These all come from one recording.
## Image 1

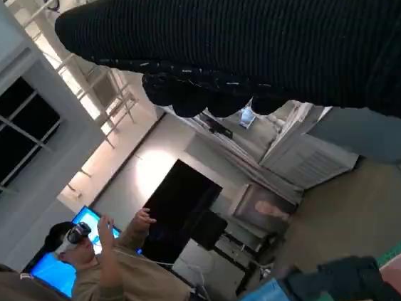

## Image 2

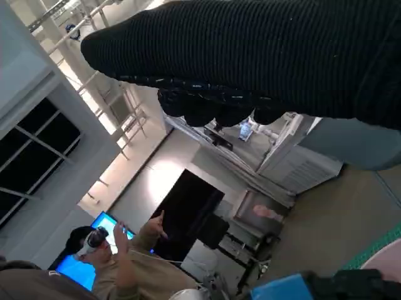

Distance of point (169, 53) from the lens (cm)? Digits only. 7.8
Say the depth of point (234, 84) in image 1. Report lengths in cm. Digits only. 7.9
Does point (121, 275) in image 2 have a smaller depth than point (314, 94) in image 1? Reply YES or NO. NO.
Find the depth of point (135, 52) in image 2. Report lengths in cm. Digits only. 8.3
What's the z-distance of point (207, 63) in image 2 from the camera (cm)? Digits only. 7.4
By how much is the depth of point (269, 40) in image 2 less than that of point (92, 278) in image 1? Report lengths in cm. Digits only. 109.9
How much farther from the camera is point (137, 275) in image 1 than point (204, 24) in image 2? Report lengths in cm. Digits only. 116.5
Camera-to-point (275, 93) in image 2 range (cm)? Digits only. 7.1
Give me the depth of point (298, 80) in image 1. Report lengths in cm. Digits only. 7.2
